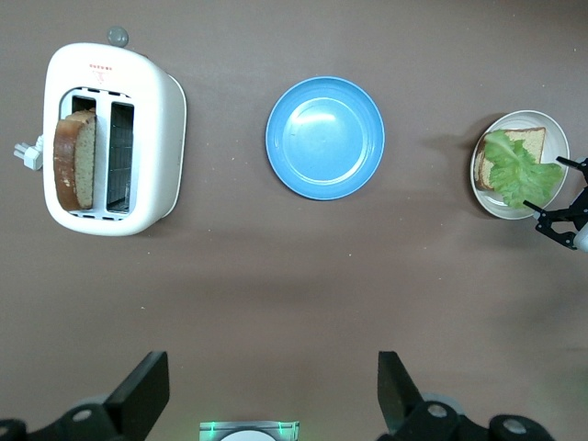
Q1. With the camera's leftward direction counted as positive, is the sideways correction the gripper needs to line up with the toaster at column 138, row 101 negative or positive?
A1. positive

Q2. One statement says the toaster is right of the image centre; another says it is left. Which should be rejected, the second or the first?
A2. the first

